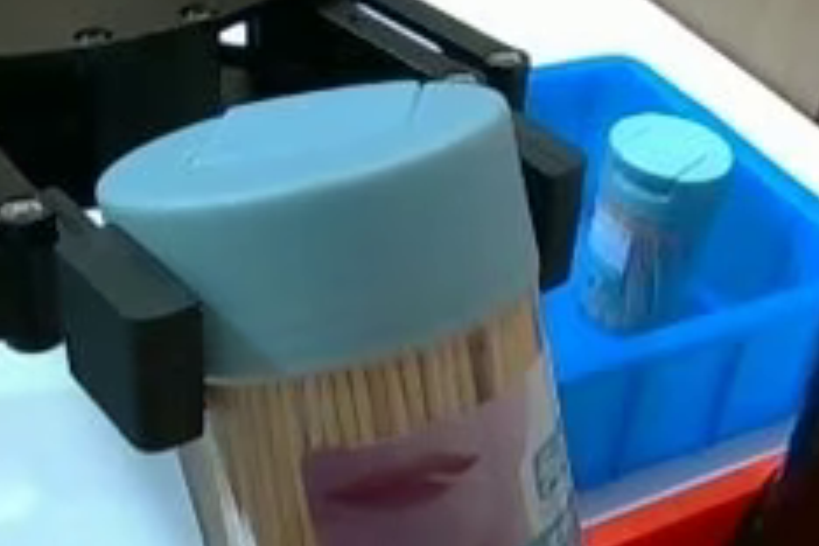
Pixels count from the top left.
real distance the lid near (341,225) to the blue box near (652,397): 35 cm.
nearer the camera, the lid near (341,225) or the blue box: The lid.
